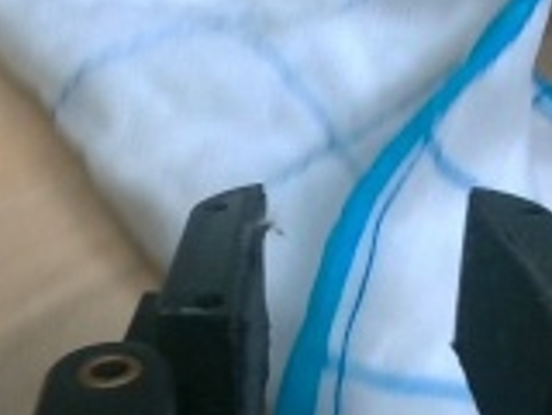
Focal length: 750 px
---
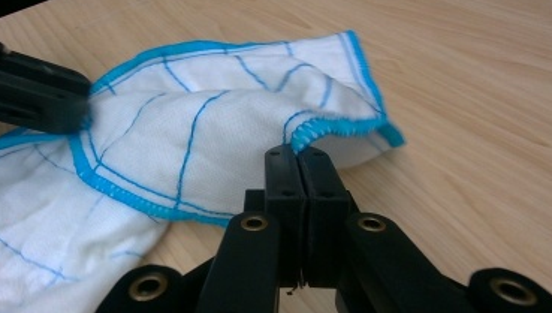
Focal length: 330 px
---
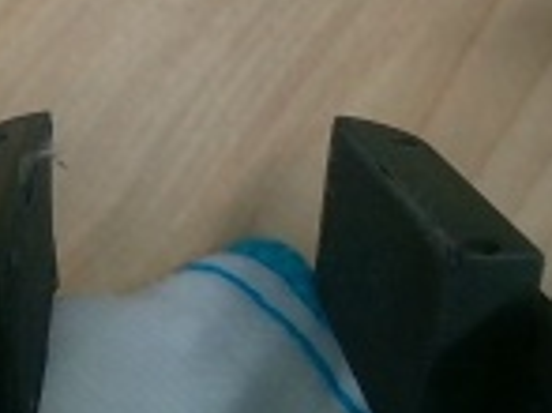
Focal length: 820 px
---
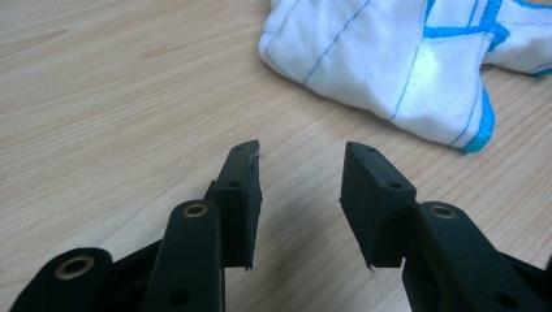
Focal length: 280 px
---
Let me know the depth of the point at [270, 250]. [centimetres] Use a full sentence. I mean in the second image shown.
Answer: The point at [270, 250] is at a depth of 6.4 cm.
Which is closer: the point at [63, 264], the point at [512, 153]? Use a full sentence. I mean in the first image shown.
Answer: Of the point at [63, 264] and the point at [512, 153], the shallower in depth is the point at [63, 264].
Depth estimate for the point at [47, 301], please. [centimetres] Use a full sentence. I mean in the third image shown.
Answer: The estimated depth of the point at [47, 301] from the camera is 9.0 cm.
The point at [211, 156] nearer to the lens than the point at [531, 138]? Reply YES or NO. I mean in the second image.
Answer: YES
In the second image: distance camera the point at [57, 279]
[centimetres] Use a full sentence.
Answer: The depth of the point at [57, 279] is 12.8 cm.
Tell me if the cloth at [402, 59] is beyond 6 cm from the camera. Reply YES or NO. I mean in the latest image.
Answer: YES
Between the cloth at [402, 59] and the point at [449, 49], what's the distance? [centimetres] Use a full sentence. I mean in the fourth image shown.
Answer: The straight-line distance between the cloth at [402, 59] and the point at [449, 49] is 3.1 cm.
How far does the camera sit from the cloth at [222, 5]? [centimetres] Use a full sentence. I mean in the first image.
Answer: Measured from the camera, the cloth at [222, 5] is 19.3 cm away.
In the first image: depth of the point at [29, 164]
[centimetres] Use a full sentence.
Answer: The range from the camera to the point at [29, 164] is 16.4 cm.
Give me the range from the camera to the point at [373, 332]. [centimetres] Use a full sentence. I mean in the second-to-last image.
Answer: The point at [373, 332] is at a depth of 8.9 cm.
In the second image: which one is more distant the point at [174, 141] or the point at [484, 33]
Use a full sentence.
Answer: For the point at [174, 141] versus the point at [484, 33], the deeper object is the point at [484, 33].
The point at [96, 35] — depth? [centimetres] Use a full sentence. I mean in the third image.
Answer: The point at [96, 35] sits 12.8 cm from the camera.
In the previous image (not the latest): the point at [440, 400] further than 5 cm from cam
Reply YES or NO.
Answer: YES
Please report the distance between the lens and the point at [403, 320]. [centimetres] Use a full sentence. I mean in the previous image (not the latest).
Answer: The z-distance from the camera to the point at [403, 320] is 8.2 cm.
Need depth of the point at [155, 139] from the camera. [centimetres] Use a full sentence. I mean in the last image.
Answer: Seen from the camera, the point at [155, 139] lies at a depth of 14.4 cm.
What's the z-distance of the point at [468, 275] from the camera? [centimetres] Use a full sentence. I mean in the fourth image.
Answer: The range from the camera to the point at [468, 275] is 5.0 cm.
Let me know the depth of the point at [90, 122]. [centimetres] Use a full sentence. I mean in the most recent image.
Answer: Relative to the camera, the point at [90, 122] sits at a depth of 15.0 cm.
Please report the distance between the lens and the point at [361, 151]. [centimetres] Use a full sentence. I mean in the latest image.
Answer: The distance between the lens and the point at [361, 151] is 9.3 cm.
